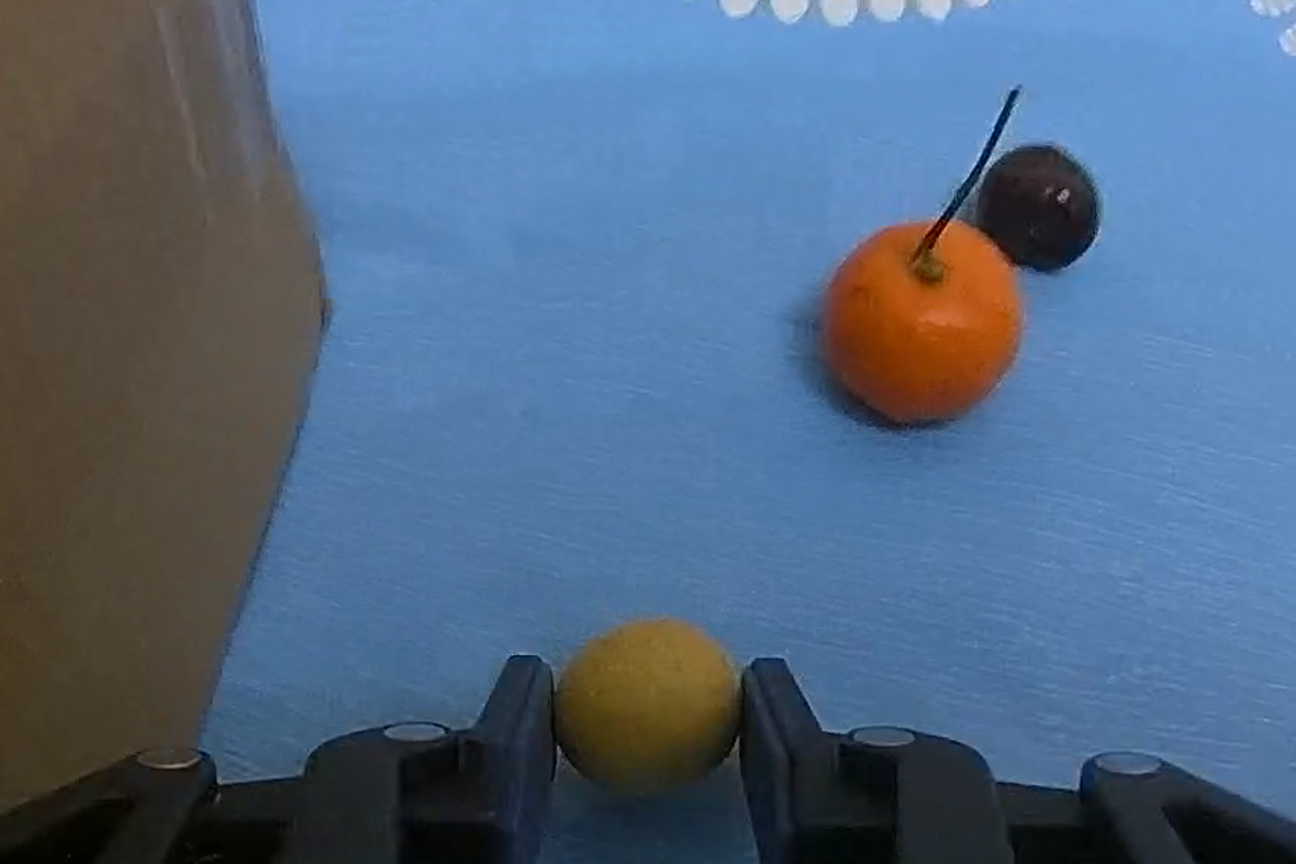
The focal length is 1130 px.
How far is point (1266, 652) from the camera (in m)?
0.18
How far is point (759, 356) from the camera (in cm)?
22.4
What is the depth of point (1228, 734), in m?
0.17
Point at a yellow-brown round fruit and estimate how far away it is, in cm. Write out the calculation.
Pixel: (653, 689)
Endpoints: (646, 619), (646, 793)
Apparent span = 793 - 619 = 174 px
True span ≈ 2.2 cm
Distance from the camera = focal length × true span / apparent span = 1130 × 2.2 / 174 = 14.3 cm
